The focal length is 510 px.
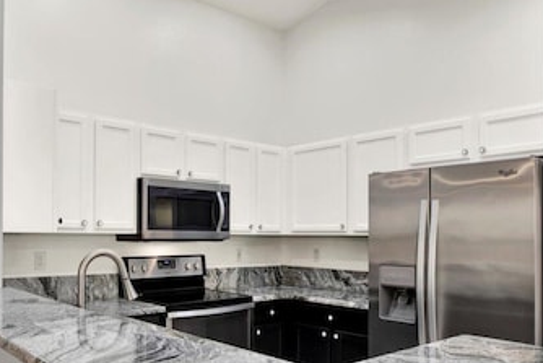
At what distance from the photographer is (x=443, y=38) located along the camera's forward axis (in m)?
4.17

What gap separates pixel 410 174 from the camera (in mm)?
3169

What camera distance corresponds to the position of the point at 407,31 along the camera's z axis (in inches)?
171

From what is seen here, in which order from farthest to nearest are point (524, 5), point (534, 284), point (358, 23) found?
point (358, 23)
point (524, 5)
point (534, 284)

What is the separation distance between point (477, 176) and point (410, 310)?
858 mm

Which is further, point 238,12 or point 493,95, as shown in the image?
point 238,12

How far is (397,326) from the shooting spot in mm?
3134

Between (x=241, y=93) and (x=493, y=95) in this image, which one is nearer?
(x=493, y=95)

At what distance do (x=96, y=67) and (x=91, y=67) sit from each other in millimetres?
41

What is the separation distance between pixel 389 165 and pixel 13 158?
2674 mm

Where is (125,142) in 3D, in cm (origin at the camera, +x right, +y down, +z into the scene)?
(-103, -27, 352)

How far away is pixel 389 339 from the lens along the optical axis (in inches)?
125

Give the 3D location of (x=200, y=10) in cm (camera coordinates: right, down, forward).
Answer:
(-62, -143, 447)

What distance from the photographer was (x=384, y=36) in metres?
4.46

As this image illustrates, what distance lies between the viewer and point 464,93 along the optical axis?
4.01 meters

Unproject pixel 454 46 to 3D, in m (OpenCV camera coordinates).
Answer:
(1.30, -0.96, 4.11)

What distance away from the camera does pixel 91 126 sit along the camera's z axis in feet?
10.9

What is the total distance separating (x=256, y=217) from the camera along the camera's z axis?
436cm

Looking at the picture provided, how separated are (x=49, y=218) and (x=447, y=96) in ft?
9.78

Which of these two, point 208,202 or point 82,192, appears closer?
point 82,192

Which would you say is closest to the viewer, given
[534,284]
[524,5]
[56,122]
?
[534,284]

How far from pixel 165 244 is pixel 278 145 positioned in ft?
5.10

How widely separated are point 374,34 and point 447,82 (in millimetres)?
767
